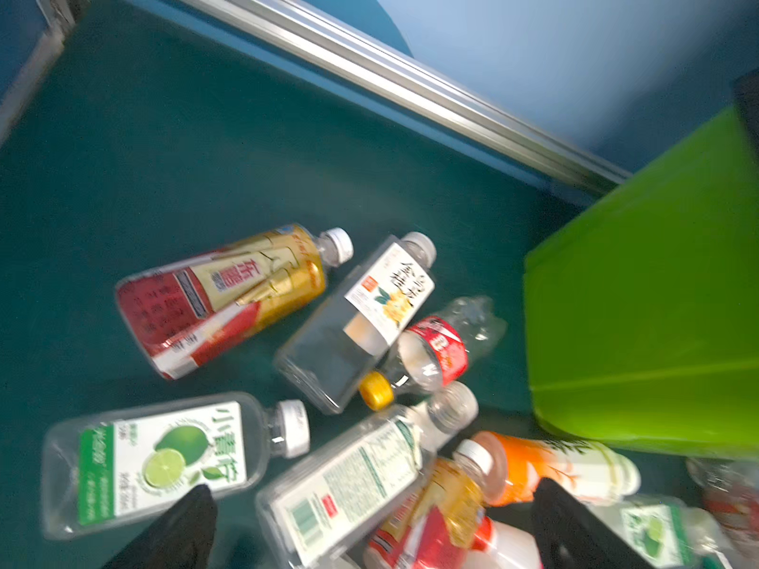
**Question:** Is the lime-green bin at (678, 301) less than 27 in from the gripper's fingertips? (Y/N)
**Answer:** Y

